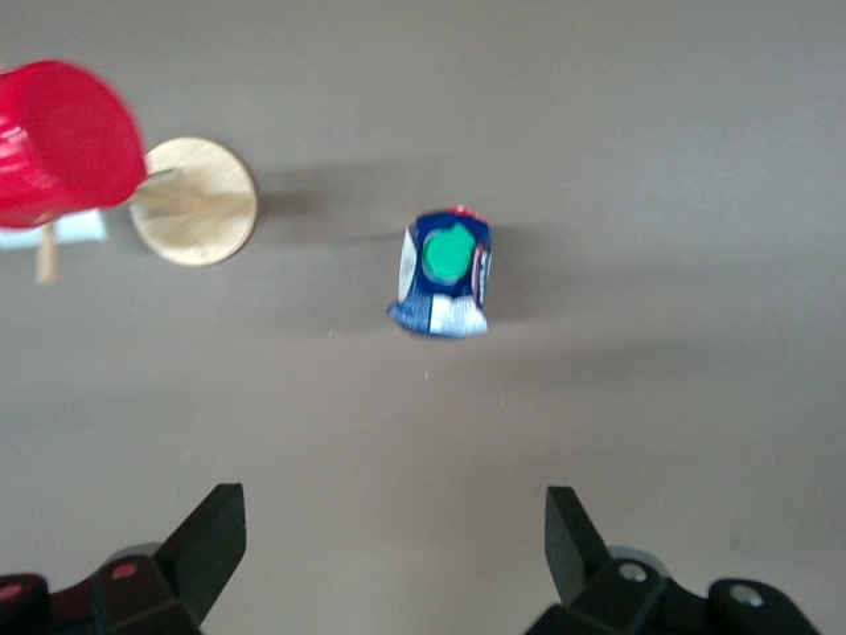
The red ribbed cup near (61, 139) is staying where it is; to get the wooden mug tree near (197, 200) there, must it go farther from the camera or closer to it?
Closer.
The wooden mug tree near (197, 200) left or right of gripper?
Left.
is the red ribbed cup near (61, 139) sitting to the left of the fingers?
Yep.
